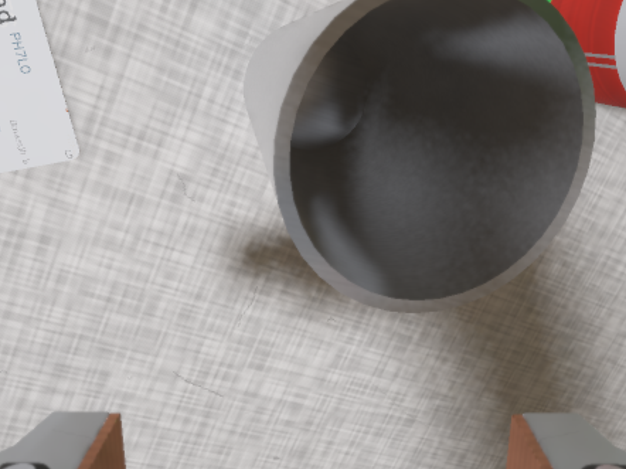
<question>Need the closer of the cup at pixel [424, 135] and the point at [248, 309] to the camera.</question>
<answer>the cup at pixel [424, 135]</answer>
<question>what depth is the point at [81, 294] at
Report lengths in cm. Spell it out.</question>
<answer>twenty-two centimetres</answer>
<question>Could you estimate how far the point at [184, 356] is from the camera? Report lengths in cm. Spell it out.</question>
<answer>twenty-four centimetres</answer>
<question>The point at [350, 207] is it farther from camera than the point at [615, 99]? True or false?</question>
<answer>false</answer>
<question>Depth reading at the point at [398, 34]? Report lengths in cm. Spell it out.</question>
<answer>seventeen centimetres</answer>
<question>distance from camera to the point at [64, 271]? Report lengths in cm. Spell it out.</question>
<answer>twenty-one centimetres</answer>
